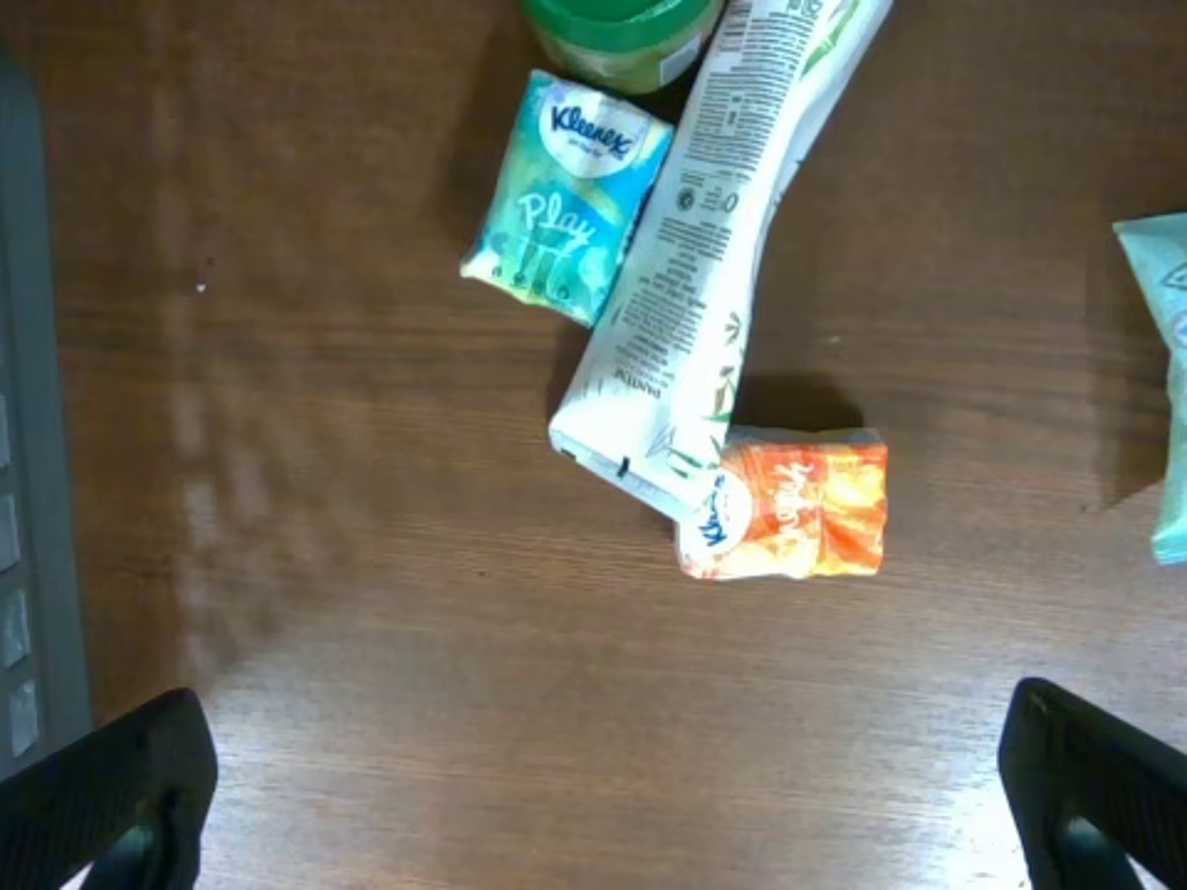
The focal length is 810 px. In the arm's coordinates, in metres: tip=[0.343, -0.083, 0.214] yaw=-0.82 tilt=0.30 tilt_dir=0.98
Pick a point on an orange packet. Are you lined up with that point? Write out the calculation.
Orange packet: pixel (790, 520)
Going straight down, the gripper lands at: (648, 458)
Error right in the image ≈ 0.052 m
Error up in the image ≈ -0.024 m
Image right, in the arm's axes = (cos(yaw), sin(yaw)) = (cos(-0.82), sin(-0.82)) = (0.682, -0.731)
Image up, in the arm's axes = (-sin(yaw), cos(yaw)) = (0.731, 0.682)
Move = error right · image right + error up · image up = 0.052 · (0.682, -0.731) + (-0.024) · (0.731, 0.682) = (0.018, -0.054) m
Target = tip + move = (0.343, -0.083) + (0.018, -0.054) = (0.361, -0.137) m
Length of the move = √(0.018² + (-0.054)²) = 0.057 m
Lined up (within 0.02 m)? 0.057 ≥ 0.02, so no
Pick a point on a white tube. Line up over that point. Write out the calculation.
White tube: pixel (641, 421)
Going straight down, the gripper lands at: (648, 458)
Error right in the image ≈ -0.002 m
Error up in the image ≈ 0.013 m
Image right, in the arm's axes = (cos(yaw), sin(yaw)) = (cos(-0.82), sin(-0.82)) = (0.682, -0.731)
Image up, in the arm's axes = (-sin(yaw), cos(yaw)) = (0.731, 0.682)
Move = error right · image right + error up · image up = -0.002 · (0.682, -0.731) + 0.013 · (0.731, 0.682) = (0.008, 0.010) m
Target = tip + move = (0.343, -0.083) + (0.008, 0.010) = (0.351, -0.073) m
Length of the move = √(0.008² + 0.010²) = 0.013 m
Lined up before the move (within 0.02 m)? 0.013 < 0.02, so yes
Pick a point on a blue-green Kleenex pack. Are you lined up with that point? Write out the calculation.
Blue-green Kleenex pack: pixel (587, 152)
Going straight down, the gripper lands at: (648, 458)
Error right in the image ≈ -0.022 m
Error up in the image ≈ 0.103 m
Image right, in the arm's axes = (cos(yaw), sin(yaw)) = (cos(-0.82), sin(-0.82)) = (0.682, -0.731)
Image up, in the arm's axes = (-sin(yaw), cos(yaw)) = (0.731, 0.682)
Move = error right · image right + error up · image up = -0.022 · (0.682, -0.731) + 0.103 · (0.731, 0.682) = (0.060, 0.086) m
Target = tip + move = (0.343, -0.083) + (0.060, 0.086) = (0.403, 0.003) m
Length of the move = √(0.060² + 0.086²) = 0.105 m
Lined up (within 0.02 m)? 0.105 ≥ 0.02, so no
